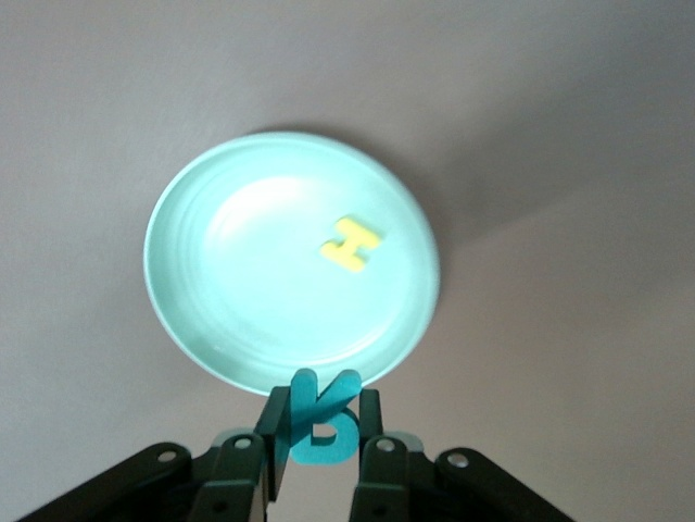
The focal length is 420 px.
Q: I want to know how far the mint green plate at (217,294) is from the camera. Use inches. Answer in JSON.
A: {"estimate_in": 12.5}
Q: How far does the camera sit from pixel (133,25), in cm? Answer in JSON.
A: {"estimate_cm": 25.0}
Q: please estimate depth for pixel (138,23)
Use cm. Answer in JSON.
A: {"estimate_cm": 24.9}
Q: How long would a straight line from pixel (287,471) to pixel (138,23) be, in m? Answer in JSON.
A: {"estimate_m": 0.382}
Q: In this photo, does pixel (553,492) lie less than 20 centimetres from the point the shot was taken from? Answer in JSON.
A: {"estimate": false}
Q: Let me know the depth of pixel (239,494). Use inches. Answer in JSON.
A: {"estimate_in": 3.5}
